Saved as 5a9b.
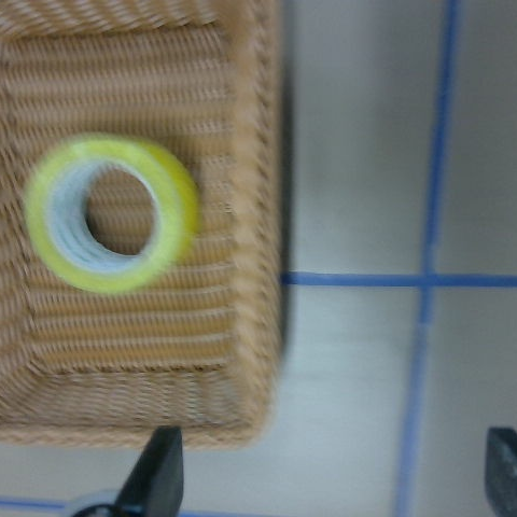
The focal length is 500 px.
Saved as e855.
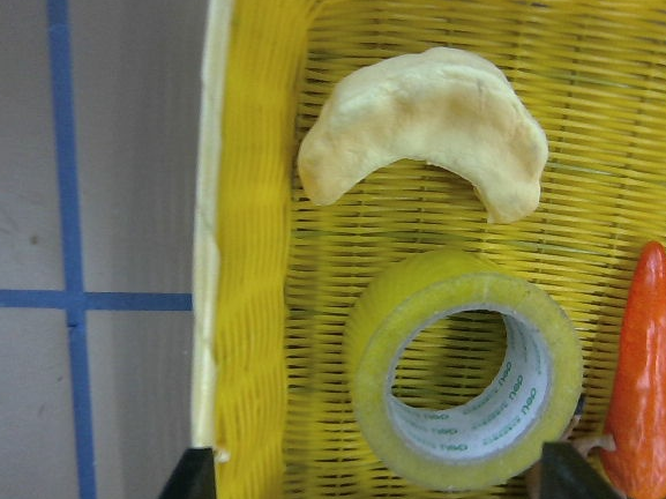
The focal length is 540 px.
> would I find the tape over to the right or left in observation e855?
Right.
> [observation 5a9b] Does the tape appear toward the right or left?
Left.
